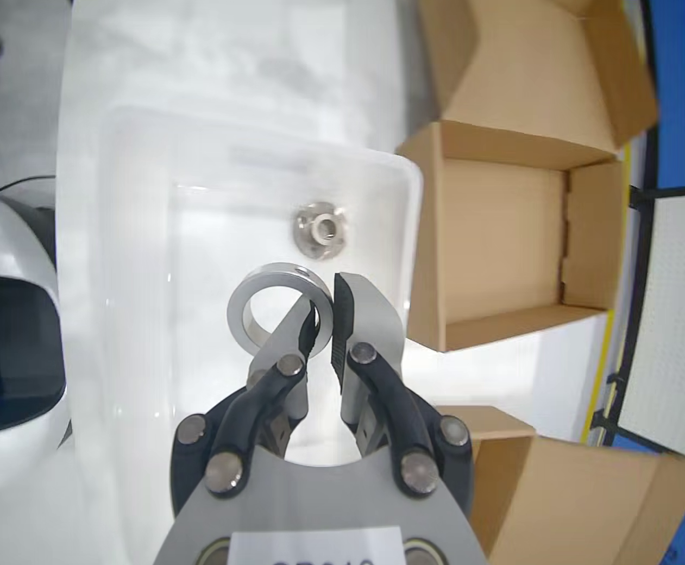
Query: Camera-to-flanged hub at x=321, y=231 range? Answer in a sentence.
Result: Along the camera's viewing axis, the flanged hub at x=321, y=231 is 263mm out.
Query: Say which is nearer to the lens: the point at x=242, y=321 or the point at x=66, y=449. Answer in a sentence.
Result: Of the point at x=242, y=321 and the point at x=66, y=449, the shallower in depth is the point at x=242, y=321.
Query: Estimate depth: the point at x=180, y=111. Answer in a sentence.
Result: The point at x=180, y=111 lies at roughly 211mm from the camera.
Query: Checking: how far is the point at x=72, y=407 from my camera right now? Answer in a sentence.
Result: The estimated depth of the point at x=72, y=407 from the camera is 208mm.
